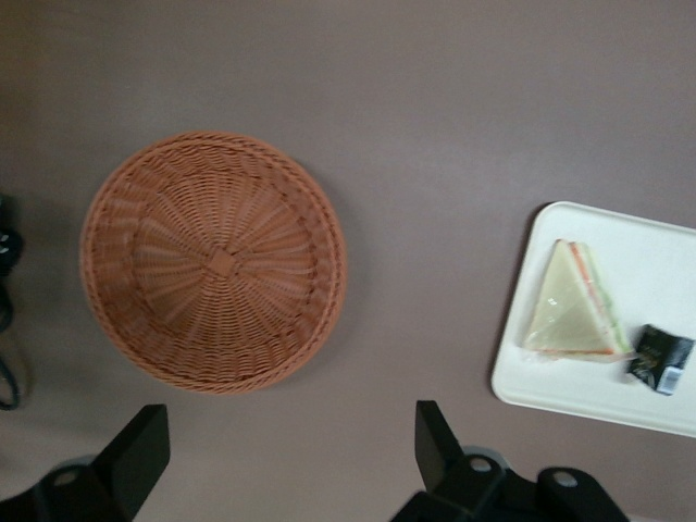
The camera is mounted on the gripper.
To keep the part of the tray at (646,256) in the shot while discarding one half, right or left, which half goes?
left
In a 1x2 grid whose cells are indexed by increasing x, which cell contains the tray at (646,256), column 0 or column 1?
column 1
